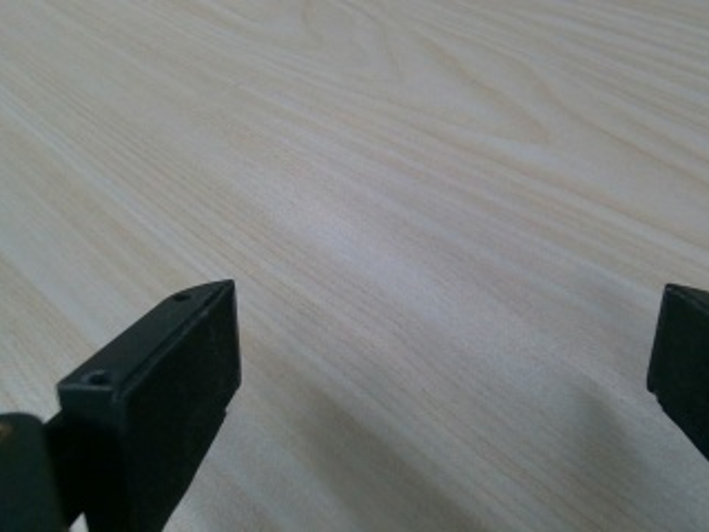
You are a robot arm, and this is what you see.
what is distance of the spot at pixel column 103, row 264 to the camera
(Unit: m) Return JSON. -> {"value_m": 0.147}
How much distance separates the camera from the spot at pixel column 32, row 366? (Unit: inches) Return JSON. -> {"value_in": 5.3}
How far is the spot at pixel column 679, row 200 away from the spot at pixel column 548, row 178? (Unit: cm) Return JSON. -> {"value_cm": 3.7}
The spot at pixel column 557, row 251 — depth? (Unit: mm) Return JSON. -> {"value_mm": 129}
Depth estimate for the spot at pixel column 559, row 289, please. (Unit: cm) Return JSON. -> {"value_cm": 12.3}
